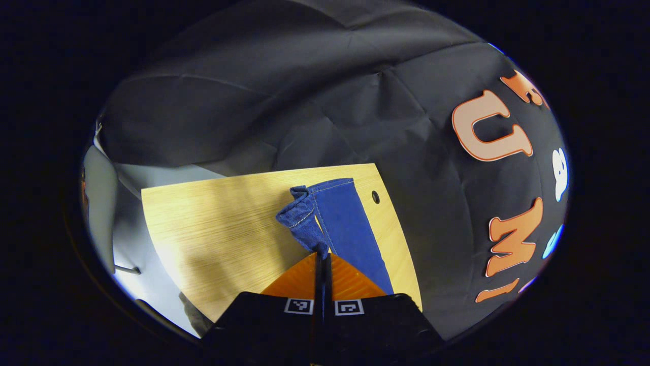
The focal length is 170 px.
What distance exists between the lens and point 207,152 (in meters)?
0.748

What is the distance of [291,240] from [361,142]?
2.109 ft

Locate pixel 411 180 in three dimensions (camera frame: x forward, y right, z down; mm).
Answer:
(654, 383, -32)

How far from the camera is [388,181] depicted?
2.412 feet

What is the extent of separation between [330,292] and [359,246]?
1.248 feet

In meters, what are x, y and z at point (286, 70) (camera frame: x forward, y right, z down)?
(0.407, -0.131, -0.448)

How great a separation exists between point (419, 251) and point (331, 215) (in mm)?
614

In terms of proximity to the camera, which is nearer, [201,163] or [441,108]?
[441,108]

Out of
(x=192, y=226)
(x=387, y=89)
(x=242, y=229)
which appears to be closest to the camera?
(x=192, y=226)

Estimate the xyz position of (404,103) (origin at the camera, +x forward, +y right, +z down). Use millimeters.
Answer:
(557, 345, -405)

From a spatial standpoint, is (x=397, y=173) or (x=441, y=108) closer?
(x=441, y=108)

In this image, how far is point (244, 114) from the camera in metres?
0.582

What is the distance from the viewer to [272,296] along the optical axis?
0.065 m

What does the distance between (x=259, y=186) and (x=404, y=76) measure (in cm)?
74.9

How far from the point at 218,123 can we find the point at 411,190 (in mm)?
932

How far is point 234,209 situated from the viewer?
0.232m

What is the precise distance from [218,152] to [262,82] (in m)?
0.604

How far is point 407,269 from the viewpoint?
623 millimetres

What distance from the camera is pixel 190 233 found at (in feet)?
0.529

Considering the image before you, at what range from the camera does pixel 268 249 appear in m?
0.246

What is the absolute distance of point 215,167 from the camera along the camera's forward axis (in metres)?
0.950

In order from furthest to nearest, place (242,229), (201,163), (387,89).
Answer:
1. (201,163)
2. (387,89)
3. (242,229)

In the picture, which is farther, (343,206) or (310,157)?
(310,157)
